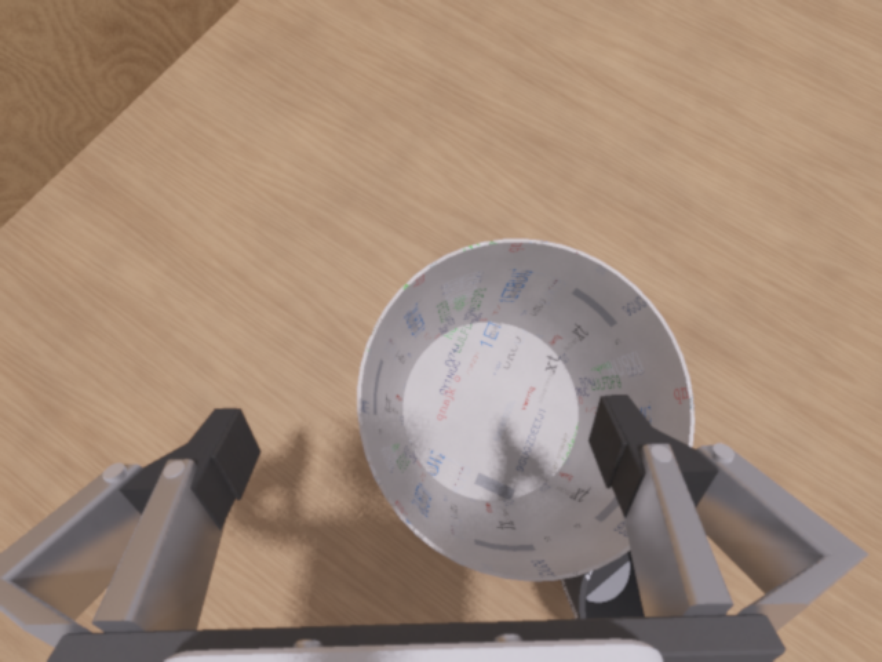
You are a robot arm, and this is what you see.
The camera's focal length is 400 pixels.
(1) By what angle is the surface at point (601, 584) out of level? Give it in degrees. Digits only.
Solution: 0
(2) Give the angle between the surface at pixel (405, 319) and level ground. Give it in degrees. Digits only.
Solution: 87
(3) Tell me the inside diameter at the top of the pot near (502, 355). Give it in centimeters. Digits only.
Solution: 12.5
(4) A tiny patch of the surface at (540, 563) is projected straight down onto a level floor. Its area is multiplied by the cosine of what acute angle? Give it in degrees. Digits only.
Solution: 89
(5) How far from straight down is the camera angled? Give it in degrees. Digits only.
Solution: 14
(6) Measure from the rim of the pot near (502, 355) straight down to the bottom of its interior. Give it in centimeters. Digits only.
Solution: 9.9
